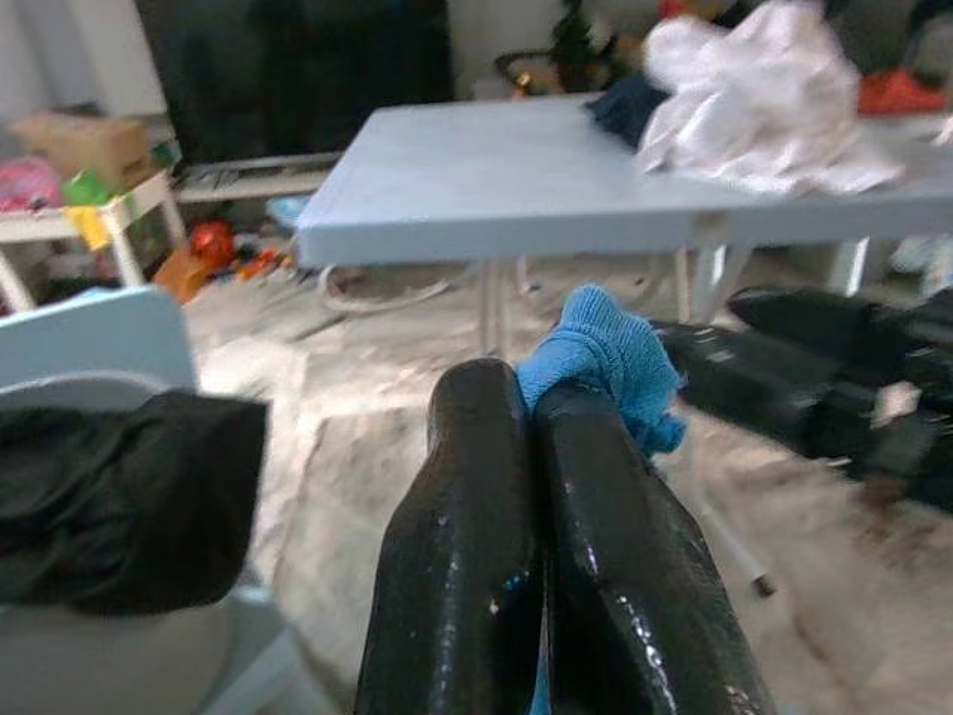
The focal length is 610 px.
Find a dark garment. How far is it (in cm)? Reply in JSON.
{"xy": [127, 510], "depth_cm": 47.4}
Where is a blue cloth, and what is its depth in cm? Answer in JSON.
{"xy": [606, 349], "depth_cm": 9.6}
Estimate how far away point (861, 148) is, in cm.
63.5
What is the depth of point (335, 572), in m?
1.149
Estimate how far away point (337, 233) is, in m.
0.584
